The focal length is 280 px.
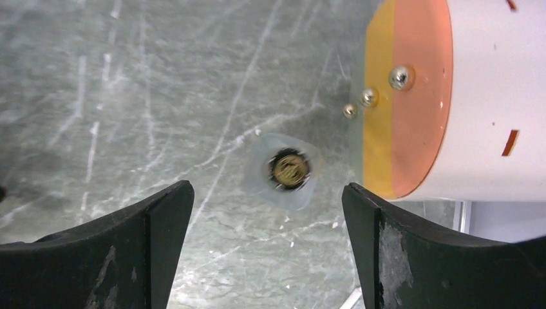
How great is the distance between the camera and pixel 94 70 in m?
0.451

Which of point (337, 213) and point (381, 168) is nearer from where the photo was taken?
point (381, 168)

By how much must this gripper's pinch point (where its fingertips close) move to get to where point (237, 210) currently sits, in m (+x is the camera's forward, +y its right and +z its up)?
(0.296, -0.058, -0.073)

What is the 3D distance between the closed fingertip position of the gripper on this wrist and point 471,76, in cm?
17.6

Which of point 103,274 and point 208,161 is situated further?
point 208,161

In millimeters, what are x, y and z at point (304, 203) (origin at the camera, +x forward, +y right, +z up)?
(449, 42, -80)

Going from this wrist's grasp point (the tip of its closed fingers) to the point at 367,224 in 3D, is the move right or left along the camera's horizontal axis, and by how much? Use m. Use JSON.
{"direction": "right", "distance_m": 0.041}

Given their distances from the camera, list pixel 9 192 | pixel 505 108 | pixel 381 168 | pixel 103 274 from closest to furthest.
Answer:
pixel 103 274, pixel 505 108, pixel 381 168, pixel 9 192

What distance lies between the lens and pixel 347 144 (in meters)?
0.457

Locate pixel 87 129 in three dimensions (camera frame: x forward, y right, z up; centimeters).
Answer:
(44.5, -30.7, 3.9)

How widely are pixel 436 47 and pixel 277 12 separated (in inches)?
12.50

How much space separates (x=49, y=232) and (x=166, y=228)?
1.505ft

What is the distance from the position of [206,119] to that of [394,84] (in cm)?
29.8

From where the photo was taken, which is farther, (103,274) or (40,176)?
(40,176)

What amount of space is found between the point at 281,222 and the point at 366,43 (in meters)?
0.289

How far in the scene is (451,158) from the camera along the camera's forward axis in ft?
0.727

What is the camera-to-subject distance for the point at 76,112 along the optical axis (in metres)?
0.446

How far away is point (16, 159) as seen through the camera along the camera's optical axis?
440 millimetres

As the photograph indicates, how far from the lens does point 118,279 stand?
8.1 centimetres

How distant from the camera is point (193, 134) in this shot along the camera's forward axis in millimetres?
450

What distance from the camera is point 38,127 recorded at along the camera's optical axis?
0.444m

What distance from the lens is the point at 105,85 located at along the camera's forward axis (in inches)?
17.71

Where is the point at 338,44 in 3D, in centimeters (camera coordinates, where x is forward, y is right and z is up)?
(46.4, 10.1, 18.1)

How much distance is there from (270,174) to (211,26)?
0.374 metres

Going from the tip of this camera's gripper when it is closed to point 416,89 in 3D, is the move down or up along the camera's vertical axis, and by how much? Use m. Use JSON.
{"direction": "up", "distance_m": 0.073}

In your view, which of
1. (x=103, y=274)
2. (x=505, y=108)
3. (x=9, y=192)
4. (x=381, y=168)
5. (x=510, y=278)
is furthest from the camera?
(x=9, y=192)

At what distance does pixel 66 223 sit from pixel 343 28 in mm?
548
